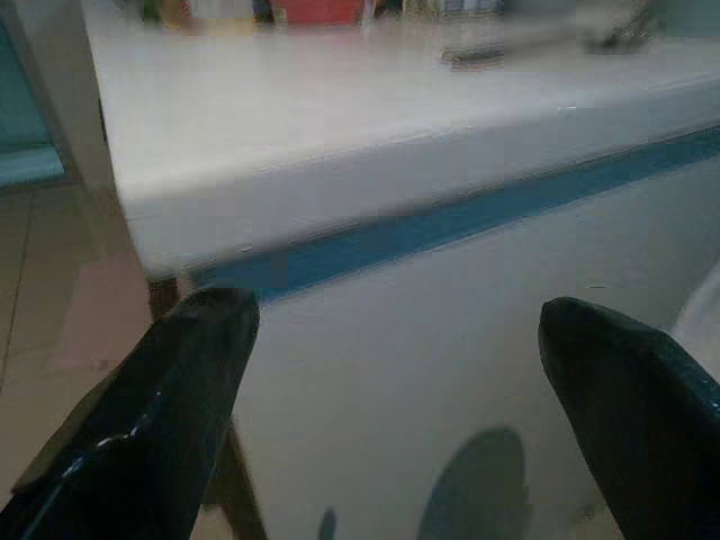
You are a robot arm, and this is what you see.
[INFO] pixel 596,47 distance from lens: 0.357 m
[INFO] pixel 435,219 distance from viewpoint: 0.262 m
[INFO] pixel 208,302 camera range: 0.087 m
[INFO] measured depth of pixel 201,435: 0.074 m
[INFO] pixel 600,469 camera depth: 0.081 m
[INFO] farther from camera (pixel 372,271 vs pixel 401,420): pixel 401,420
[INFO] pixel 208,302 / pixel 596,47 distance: 0.388 m
